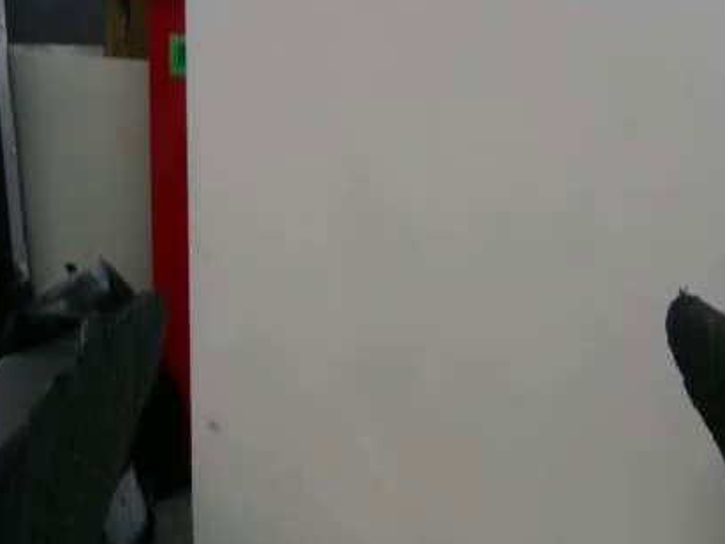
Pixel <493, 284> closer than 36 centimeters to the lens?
no
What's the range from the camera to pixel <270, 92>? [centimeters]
58
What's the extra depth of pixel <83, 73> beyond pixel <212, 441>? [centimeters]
17
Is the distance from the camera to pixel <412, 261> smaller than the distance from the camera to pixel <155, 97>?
yes
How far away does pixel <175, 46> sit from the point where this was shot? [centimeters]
76
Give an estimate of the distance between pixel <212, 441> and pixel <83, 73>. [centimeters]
47
